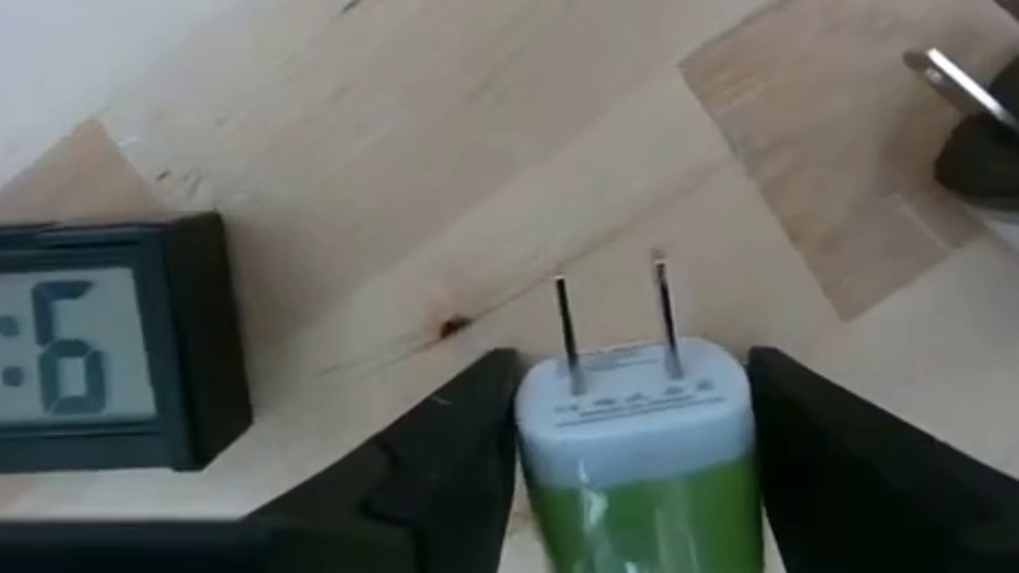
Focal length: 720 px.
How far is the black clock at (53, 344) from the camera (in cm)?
10.2
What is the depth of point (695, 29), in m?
0.100
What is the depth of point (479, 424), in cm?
8.0
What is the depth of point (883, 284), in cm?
10.6
